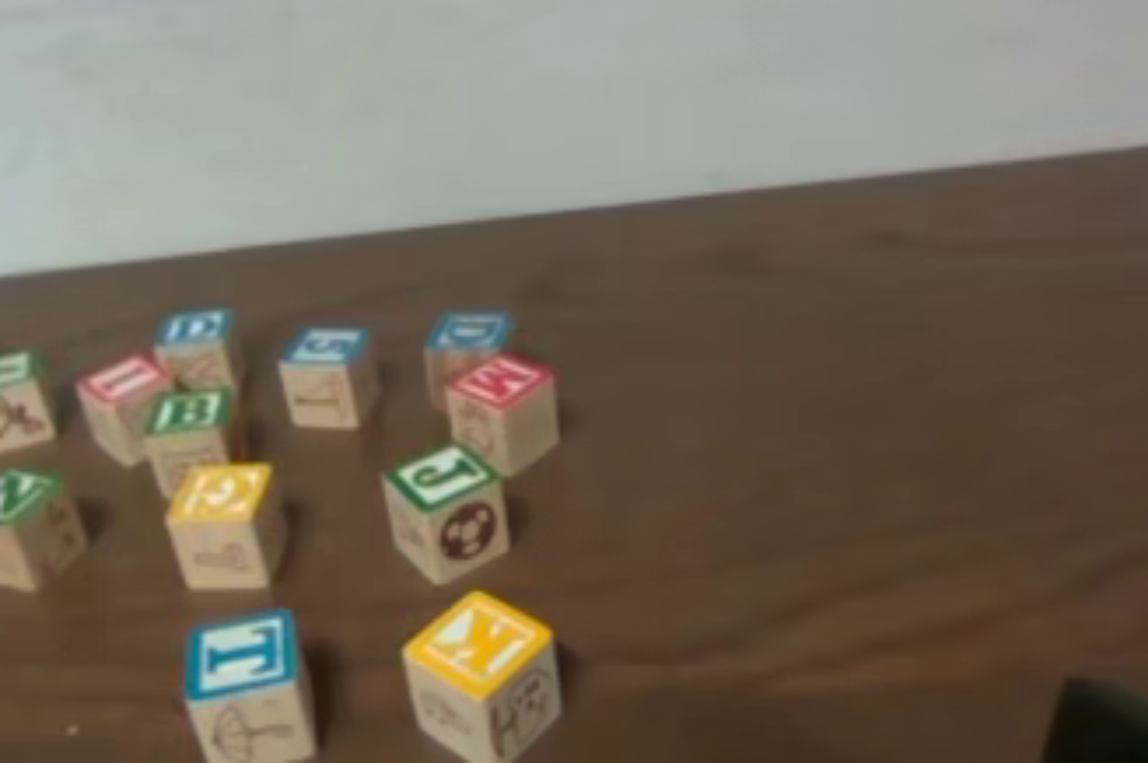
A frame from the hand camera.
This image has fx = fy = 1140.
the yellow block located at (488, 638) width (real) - 28 millimetres
